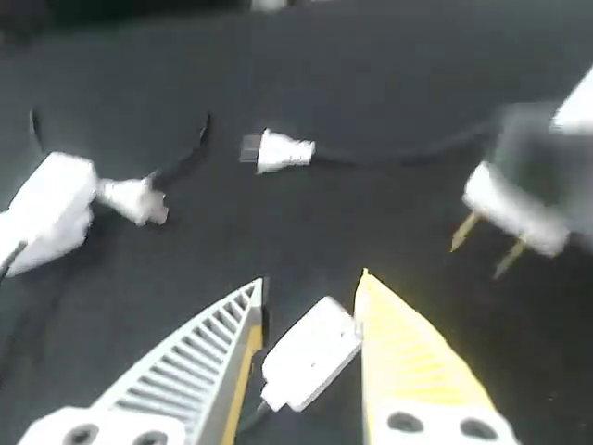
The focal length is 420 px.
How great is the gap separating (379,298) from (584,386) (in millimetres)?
180

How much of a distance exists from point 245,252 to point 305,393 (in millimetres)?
107

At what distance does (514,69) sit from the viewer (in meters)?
0.40

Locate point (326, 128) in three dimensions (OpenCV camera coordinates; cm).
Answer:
(2.7, -8.0, 35.7)

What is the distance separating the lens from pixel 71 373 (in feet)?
0.78

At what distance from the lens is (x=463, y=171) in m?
0.32

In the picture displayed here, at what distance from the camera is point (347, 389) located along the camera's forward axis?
0.753 ft

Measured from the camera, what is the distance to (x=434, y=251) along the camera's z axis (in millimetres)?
281

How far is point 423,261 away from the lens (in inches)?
10.89

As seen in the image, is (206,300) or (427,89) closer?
(206,300)

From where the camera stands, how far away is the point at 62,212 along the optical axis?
0.27m

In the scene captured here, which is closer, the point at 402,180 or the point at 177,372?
the point at 177,372

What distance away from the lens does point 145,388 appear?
89 mm

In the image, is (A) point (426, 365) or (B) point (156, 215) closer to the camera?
(A) point (426, 365)

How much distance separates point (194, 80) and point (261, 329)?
33.6 cm

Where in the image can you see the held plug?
(516, 216)

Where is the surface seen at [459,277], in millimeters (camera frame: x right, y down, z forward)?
(105, 36, 269)

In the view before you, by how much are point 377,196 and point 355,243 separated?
0.05 m
